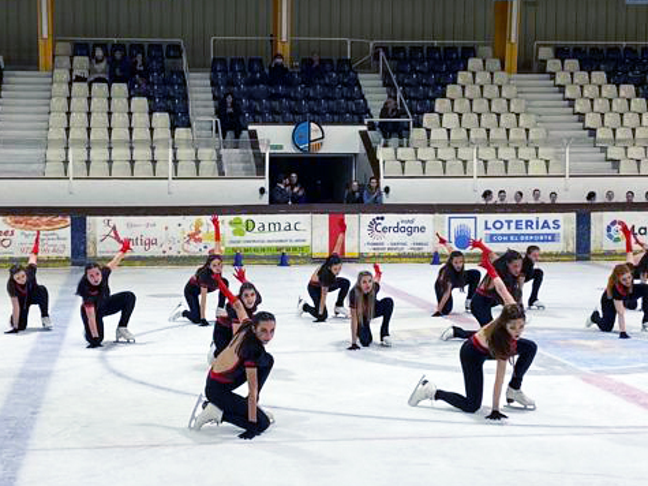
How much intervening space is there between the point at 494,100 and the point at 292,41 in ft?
25.3

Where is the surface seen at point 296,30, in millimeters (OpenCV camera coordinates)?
(-908, -7075, 39839)

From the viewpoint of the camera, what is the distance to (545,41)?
4066 cm

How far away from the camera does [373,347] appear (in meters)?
15.2

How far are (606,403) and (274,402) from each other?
3.21 m

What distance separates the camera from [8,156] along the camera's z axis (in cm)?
2824

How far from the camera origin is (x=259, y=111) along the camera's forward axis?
3414 cm

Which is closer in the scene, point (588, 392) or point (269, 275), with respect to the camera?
point (588, 392)

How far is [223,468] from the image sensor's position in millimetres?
8960

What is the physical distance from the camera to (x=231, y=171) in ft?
95.8

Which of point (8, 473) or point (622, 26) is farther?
point (622, 26)

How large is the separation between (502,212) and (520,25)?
1376 centimetres

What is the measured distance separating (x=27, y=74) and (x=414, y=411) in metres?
27.2

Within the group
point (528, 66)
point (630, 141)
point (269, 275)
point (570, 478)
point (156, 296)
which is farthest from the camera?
point (528, 66)

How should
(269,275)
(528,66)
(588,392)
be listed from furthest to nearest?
1. (528,66)
2. (269,275)
3. (588,392)

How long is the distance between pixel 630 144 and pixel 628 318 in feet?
49.3

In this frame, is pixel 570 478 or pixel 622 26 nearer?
pixel 570 478

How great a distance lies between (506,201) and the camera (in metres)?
30.3

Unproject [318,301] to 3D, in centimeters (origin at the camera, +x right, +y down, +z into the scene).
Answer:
(-8, 86, 1757)

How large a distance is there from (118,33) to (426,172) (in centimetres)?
1345

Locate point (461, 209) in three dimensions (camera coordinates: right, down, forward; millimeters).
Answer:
(3322, -805, 28689)

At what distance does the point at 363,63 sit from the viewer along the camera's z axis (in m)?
39.4

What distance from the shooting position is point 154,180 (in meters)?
28.8
